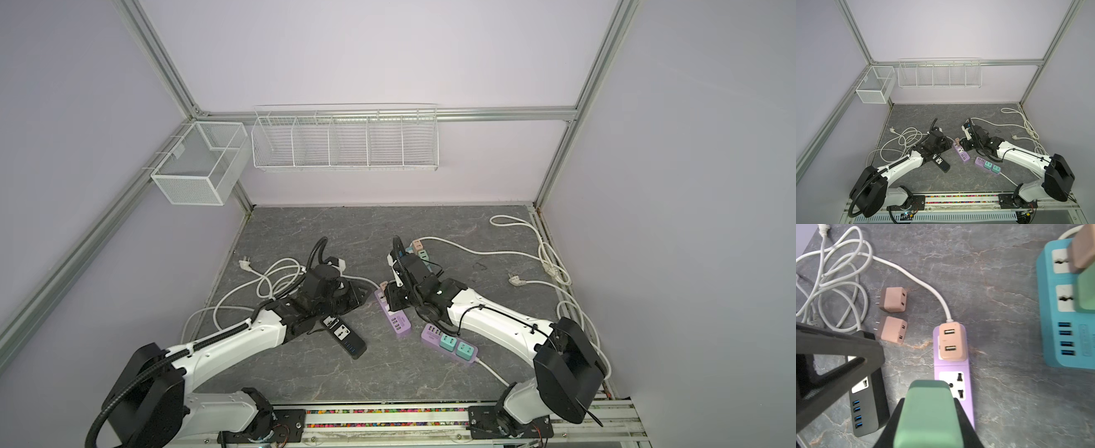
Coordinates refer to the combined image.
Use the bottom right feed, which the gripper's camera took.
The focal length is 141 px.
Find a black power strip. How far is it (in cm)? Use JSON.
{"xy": [867, 414], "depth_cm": 22.1}
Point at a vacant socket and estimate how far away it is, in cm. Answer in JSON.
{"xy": [958, 384], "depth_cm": 19.0}
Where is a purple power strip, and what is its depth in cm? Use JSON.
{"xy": [951, 368], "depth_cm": 19.8}
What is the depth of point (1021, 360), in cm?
20.0
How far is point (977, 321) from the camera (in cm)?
23.2
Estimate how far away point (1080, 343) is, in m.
0.161
